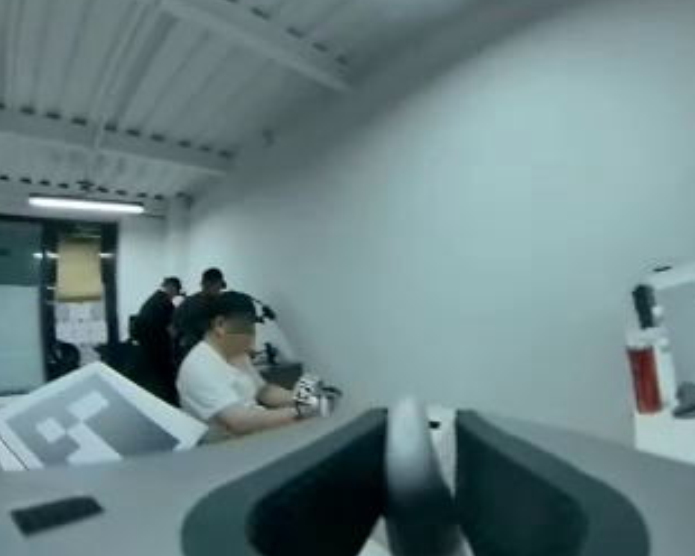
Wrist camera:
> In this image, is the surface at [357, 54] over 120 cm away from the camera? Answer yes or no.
Yes.
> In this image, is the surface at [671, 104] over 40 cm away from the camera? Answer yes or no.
Yes.
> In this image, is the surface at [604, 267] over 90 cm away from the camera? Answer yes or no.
Yes.
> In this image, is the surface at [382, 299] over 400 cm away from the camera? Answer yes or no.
No.
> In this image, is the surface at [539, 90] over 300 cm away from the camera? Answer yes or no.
No.
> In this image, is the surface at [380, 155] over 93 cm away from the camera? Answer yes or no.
Yes.
